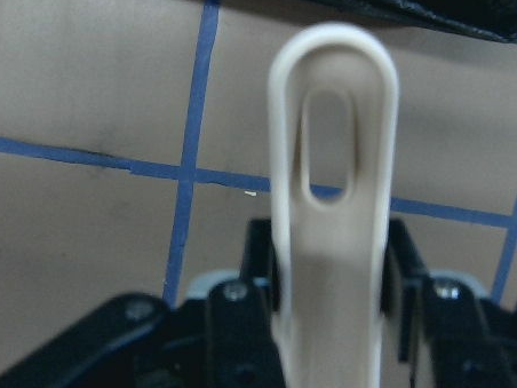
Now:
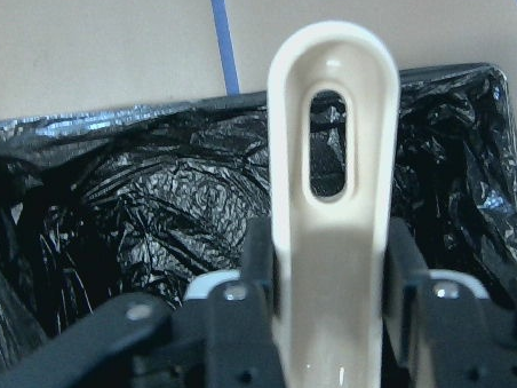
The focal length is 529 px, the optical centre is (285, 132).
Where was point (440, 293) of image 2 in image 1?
on the gripper
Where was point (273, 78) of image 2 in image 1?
moved
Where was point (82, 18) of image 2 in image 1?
out of view
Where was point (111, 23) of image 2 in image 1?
out of view
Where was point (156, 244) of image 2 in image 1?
out of view
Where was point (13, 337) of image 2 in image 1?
out of view
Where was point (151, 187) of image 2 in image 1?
out of view
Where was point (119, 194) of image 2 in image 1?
out of view
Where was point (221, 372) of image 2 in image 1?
on the gripper
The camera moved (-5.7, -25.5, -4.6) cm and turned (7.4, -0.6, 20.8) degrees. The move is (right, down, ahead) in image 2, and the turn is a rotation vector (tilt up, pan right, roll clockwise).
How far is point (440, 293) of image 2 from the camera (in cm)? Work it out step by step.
In image 1: it moves with the camera, so can't triangulate
Estimated depth ~ 10.8 cm
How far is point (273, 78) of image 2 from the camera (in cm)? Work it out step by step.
In image 1: it moved, so can't triangulate
Estimated depth ~ 14.1 cm
